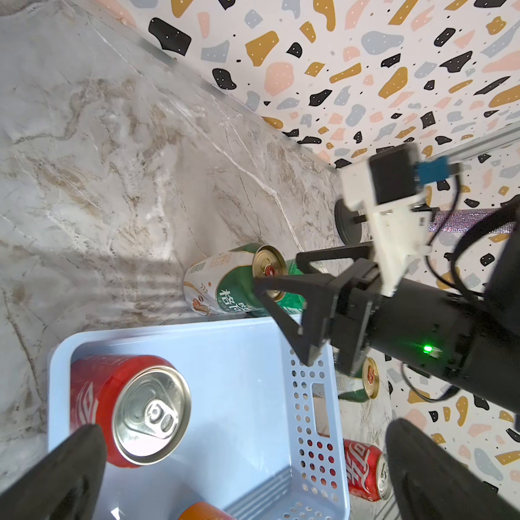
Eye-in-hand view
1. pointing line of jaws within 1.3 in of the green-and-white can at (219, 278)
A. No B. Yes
A
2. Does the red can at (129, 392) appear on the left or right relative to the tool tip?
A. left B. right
A
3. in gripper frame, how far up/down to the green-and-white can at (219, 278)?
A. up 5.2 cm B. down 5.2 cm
B
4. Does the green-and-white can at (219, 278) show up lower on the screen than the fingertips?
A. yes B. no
B
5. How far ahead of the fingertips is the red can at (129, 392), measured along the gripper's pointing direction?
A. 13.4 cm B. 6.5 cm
B
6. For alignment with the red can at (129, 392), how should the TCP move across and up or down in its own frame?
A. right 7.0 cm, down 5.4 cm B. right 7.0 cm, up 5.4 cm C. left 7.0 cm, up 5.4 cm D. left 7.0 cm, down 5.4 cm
D
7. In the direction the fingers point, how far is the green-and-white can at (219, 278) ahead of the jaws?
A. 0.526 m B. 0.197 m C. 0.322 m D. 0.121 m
B
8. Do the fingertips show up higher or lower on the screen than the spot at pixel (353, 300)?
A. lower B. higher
A
